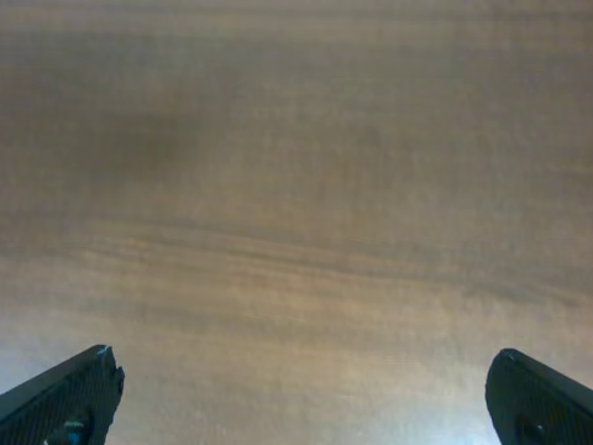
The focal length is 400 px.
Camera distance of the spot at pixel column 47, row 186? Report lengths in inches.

17.4

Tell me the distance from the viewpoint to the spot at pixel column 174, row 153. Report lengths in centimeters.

43.9

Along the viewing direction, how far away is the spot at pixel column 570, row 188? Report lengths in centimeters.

39.1

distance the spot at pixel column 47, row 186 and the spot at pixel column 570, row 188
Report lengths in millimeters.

548

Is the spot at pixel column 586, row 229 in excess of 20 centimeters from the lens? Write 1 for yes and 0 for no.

1

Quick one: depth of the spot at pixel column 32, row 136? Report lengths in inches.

18.1

